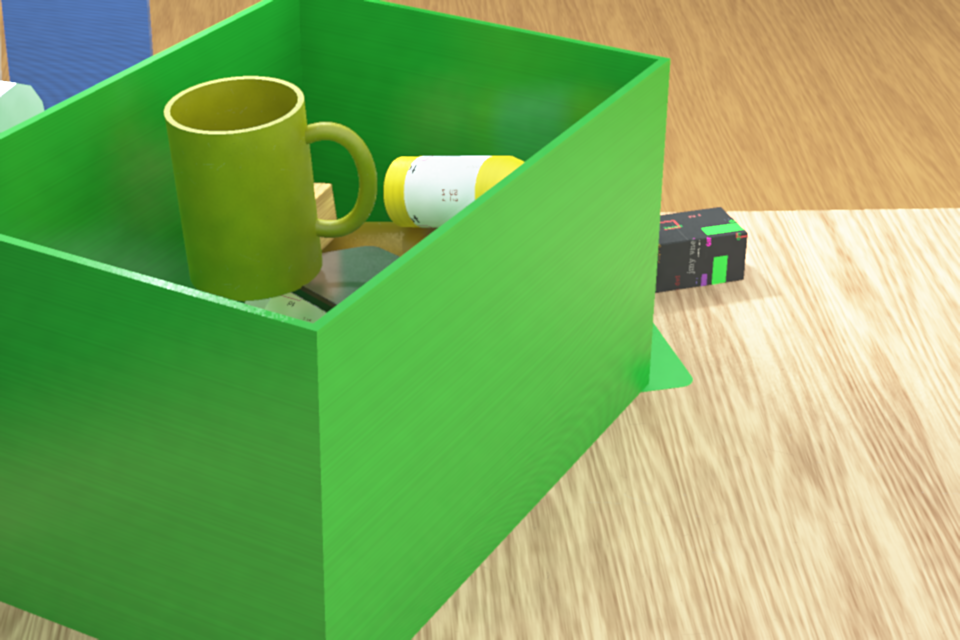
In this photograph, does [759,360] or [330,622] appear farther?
[759,360]

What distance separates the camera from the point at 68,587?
983mm

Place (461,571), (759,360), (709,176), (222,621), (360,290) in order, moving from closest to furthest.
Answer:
(360,290), (222,621), (461,571), (759,360), (709,176)

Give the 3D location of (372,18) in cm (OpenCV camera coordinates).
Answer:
(-6.7, -18.9, 120.4)

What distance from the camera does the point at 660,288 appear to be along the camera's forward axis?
133.3 cm

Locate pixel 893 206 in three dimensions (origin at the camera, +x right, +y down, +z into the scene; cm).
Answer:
(70.6, -19.4, 328.1)

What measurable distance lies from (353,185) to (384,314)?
1.316 feet

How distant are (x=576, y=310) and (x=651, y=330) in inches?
5.18

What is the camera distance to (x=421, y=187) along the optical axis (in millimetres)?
1145

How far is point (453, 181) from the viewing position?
1134 millimetres

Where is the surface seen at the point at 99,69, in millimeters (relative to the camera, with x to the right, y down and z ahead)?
(-643, -423, 3247)

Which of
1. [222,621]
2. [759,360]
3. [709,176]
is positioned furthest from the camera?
[709,176]

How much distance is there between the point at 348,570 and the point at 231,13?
329.8 centimetres

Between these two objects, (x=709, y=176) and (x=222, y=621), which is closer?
(x=222, y=621)

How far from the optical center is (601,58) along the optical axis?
1.137m

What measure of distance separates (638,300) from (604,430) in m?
0.082

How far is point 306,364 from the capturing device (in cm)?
83.7

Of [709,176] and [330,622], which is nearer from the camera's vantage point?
[330,622]

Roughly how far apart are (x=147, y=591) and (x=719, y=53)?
3.108 metres

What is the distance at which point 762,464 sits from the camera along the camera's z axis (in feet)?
3.755

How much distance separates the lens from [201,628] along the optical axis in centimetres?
94.5

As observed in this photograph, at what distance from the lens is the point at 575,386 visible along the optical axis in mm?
1112

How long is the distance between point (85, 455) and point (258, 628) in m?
0.119
